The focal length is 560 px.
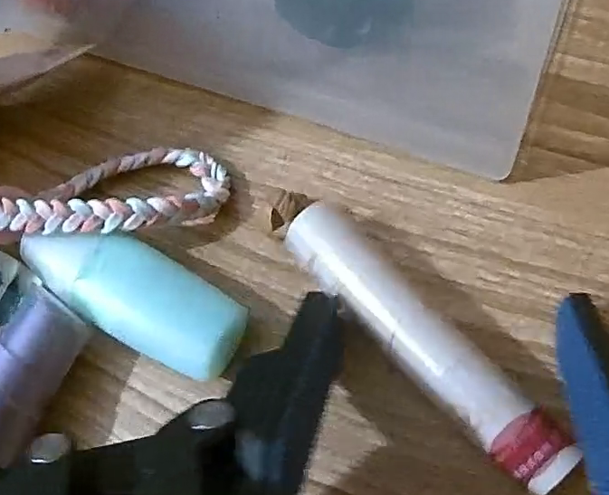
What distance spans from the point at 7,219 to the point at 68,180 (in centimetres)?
3.5

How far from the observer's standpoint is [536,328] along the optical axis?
0.123 metres

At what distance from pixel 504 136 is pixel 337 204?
0.158 ft

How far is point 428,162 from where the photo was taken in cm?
15.1

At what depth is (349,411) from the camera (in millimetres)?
123

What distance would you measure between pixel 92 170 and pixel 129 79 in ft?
0.148

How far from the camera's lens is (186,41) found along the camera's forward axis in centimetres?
15.8

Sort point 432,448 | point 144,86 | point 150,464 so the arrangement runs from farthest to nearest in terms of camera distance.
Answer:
point 144,86 → point 432,448 → point 150,464

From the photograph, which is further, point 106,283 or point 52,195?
point 52,195

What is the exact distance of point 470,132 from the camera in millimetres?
130

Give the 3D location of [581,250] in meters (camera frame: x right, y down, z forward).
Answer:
(0.070, 0.002, 0.130)

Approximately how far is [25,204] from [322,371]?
95 mm

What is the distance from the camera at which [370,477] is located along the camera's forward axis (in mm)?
115

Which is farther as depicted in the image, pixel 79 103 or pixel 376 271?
pixel 79 103

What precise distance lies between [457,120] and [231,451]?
92mm

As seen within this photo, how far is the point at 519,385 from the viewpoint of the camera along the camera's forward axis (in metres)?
0.118

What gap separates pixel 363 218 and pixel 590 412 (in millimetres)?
80

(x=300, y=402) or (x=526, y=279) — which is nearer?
(x=300, y=402)

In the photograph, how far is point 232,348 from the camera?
0.128m

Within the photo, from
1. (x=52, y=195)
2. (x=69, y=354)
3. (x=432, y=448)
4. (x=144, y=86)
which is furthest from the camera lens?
(x=144, y=86)

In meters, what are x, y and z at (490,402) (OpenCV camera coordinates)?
(0.035, 0.032, 0.104)

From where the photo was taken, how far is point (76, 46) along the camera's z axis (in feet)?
0.655

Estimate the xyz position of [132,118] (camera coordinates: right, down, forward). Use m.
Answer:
(-0.060, -0.041, 0.180)
